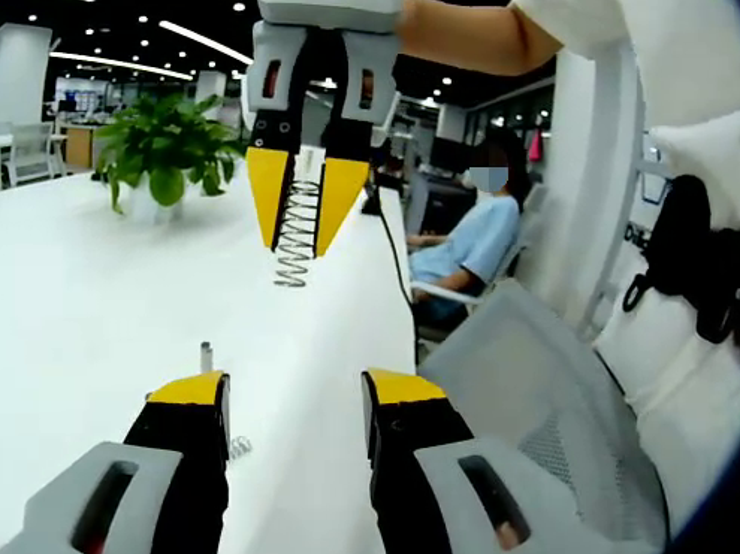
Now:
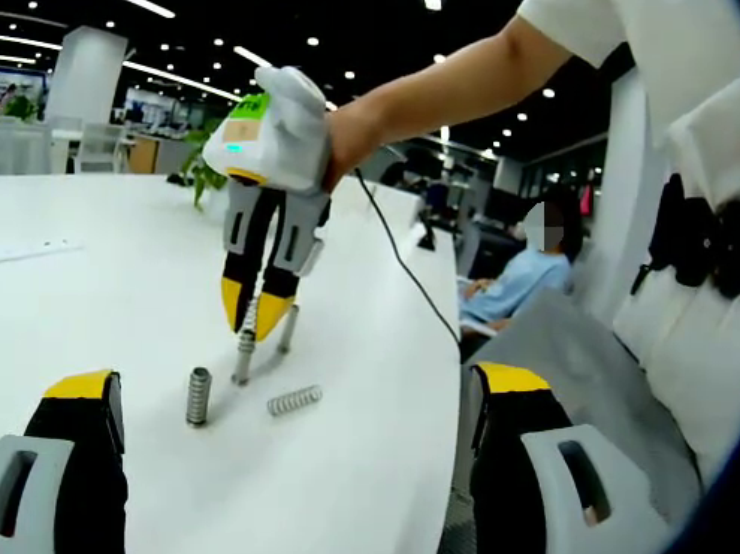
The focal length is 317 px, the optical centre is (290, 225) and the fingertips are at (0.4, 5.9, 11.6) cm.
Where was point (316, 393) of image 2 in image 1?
[244, 441]
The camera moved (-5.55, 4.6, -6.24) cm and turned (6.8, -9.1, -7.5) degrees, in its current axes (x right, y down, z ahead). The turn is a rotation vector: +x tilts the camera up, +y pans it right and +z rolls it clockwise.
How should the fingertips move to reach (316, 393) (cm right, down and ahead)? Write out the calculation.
Same point in image 1: (244, 441)
Lens distortion: too large to triangulate
Depth by eye ≈ 27.2 cm
Right of the camera ≈ 2.5 cm
Down from the camera ≈ 16.1 cm
Offset = (right, down, depth) - fingertips = (2.5, 16.1, 27.2) - (0.4, 5.9, 11.6) = (2.1, 10.2, 15.6) cm
Is that point where the fingertips would close? no
